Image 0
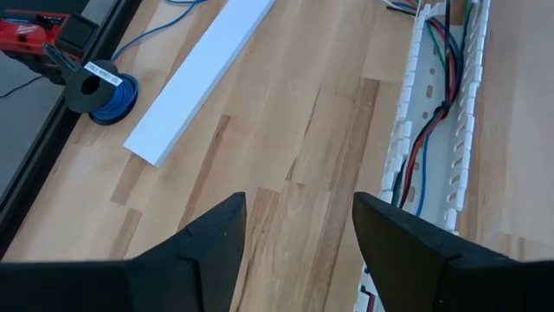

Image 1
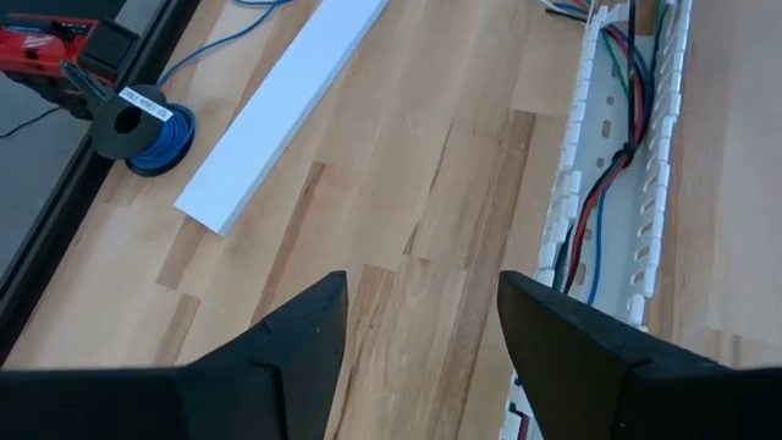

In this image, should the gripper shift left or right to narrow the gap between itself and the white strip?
left
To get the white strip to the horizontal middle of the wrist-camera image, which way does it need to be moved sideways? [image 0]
right
